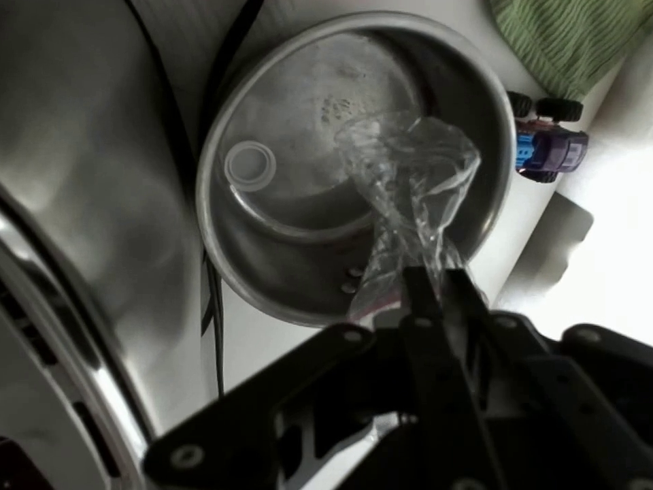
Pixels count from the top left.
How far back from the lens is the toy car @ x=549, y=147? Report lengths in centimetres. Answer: Roughly 30.0 cm
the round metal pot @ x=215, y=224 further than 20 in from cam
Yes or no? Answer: No
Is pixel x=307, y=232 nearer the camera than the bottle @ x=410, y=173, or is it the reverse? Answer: The bottle @ x=410, y=173
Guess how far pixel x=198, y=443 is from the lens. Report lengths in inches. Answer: Roughly 3.4 in
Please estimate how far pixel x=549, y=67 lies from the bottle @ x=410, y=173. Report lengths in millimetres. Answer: Roughly 196 mm
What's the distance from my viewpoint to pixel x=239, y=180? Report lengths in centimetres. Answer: Roughly 29.4 cm
